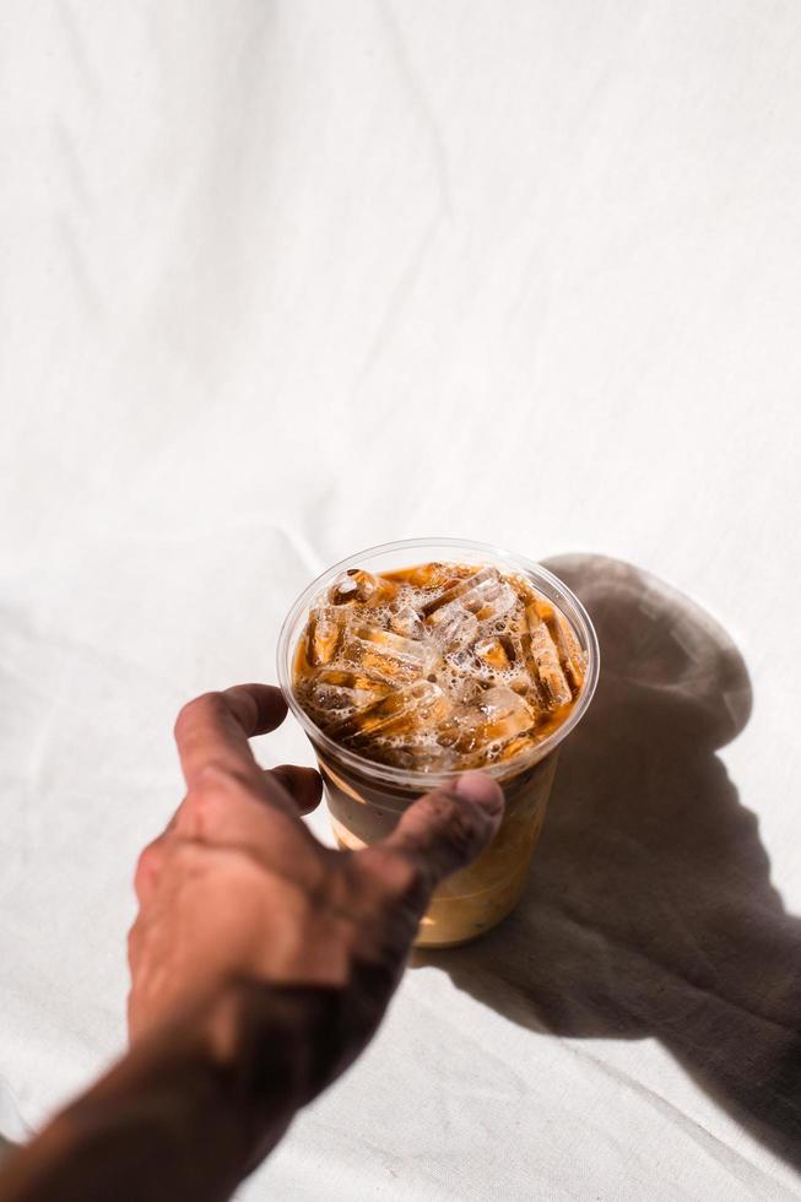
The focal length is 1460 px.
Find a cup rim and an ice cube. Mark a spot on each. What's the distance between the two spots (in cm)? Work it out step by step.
Cup rim: at (453, 773), depth ≈ 39.9 cm
Ice cube: at (398, 713), depth ≈ 42.7 cm
Difference in the image plane ≈ 2.1 cm
Depth difference = 42.7 - 39.9 = 2.8 cm
Straight-line distance = sqrt(difference in the image plane^2 + depth difference^2) = sqrt(2.1^2 + 2.8^2) = 3.5 cm
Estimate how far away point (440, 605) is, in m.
0.457
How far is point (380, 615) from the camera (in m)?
0.451
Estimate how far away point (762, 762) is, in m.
0.510
